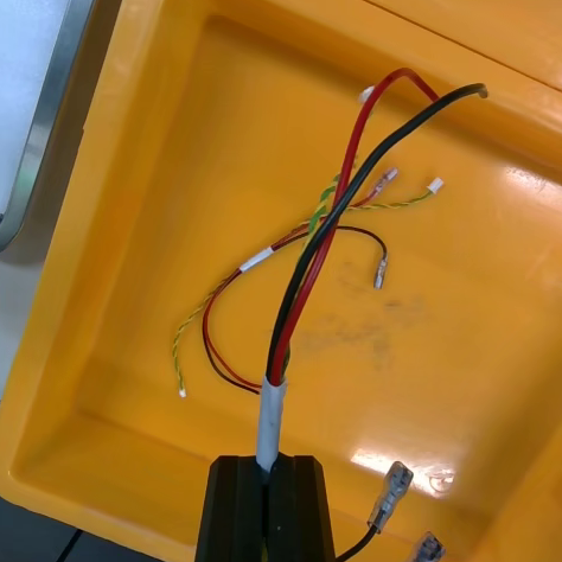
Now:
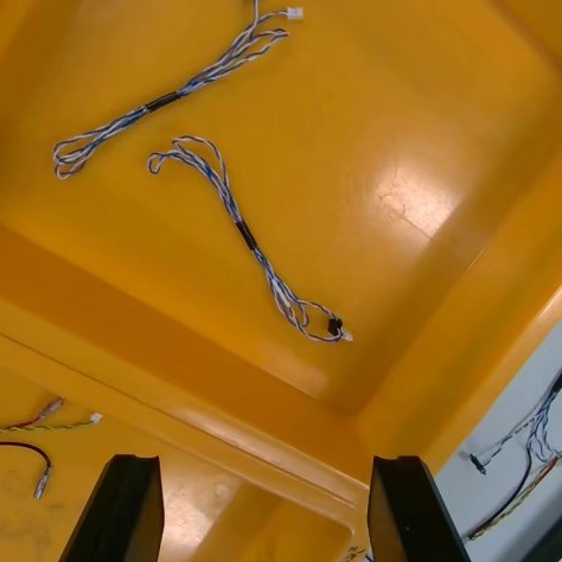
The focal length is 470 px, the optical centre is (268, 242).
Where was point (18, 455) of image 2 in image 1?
[353, 243]
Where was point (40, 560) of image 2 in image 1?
[380, 368]
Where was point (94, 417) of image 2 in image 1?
[434, 187]
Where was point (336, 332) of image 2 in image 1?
out of view
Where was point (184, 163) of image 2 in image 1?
out of view
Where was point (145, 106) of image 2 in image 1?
out of view
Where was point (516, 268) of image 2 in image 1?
out of view
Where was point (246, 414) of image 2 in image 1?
out of view
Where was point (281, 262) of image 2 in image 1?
out of view
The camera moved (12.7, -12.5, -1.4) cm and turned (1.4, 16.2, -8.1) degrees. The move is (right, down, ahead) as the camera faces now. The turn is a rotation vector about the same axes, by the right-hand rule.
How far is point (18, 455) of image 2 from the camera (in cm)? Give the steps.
Same point in image 1: (353, 243)
Lens distortion: small
With the camera's turn undone = (353, 243) rotated by (-1.4, -16.2, 8.1) degrees = (218, 257)
Parallax in x = 218 - 18 = 200 px
Pixels from centre = 218 - 268 = -50 px
Depth = (focal length · move right - pixels from centre · move ahead) / parallax = (470 · 12.7 - (-50) · (-1.4)) / 200 = (5969 - 70) / 200 = 5899 / 200 = 29.5 cm
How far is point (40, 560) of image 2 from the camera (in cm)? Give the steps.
Same point in image 1: (380, 368)
Lens distortion: small
With the camera's turn undone = (380, 368) rotated by (-1.4, -16.2, 8.1) degrees = (226, 383)
Parallax in x = 226 - 40 = 186 px
Pixels from centre = 226 - 268 = -42 px
Depth = (focal length · move right - pixels from centre · move ahead) / parallax = (470 · 12.7 - (-42) · (-1.4)) / 186 = (5969 - 58.8) / 186 = 5910.2 / 186 = 31.8 cm
